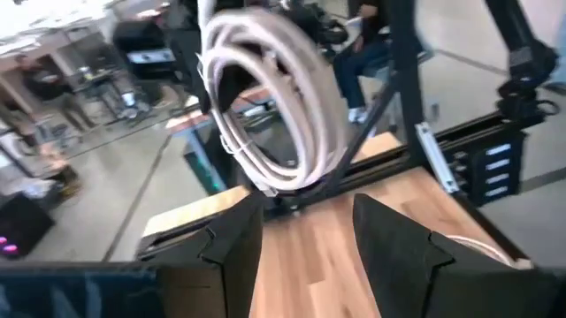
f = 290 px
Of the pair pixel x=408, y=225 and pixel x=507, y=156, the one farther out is pixel x=507, y=156.
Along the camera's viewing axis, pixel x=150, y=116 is 540.0 cm out.
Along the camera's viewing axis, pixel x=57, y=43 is 460.3 cm out.
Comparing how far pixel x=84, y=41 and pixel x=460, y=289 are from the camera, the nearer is pixel x=460, y=289.
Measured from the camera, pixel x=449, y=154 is 66.5 cm away.
